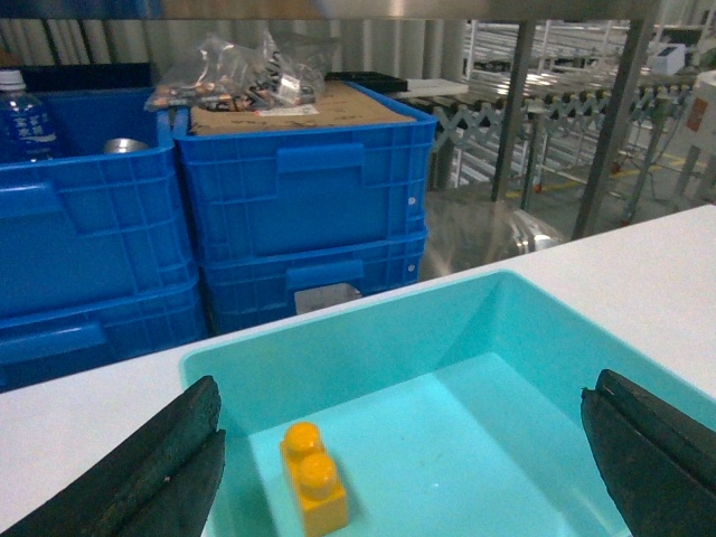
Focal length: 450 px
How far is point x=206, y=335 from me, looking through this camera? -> 60.5 cm
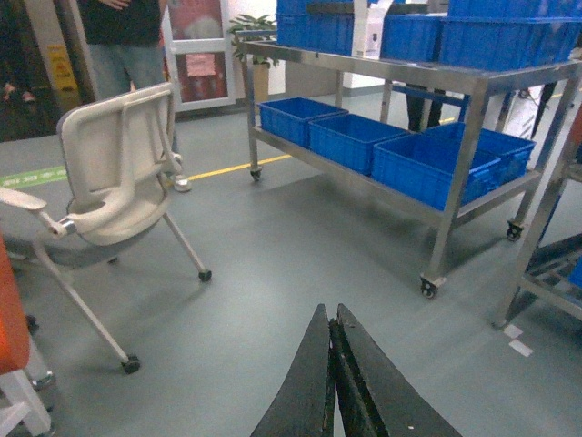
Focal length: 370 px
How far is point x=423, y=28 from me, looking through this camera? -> 147.5 cm
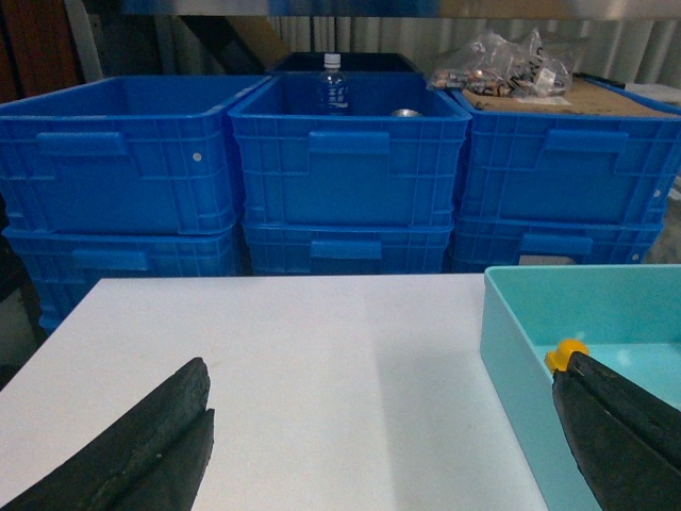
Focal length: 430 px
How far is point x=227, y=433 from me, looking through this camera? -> 37.8 cm
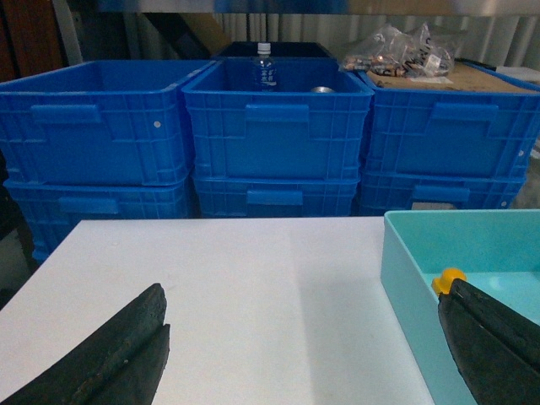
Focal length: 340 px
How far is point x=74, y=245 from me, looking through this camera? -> 53.8 cm
